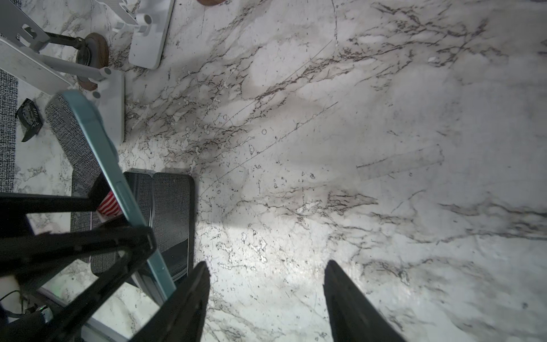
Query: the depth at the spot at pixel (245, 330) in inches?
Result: 8.0 in
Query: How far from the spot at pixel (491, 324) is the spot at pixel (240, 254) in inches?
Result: 7.7 in
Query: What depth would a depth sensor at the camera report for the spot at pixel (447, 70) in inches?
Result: 5.5 in
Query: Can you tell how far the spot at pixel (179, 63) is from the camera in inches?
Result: 10.0 in
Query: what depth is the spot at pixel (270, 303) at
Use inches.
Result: 7.6 in
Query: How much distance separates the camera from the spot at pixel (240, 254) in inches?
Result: 8.2 in
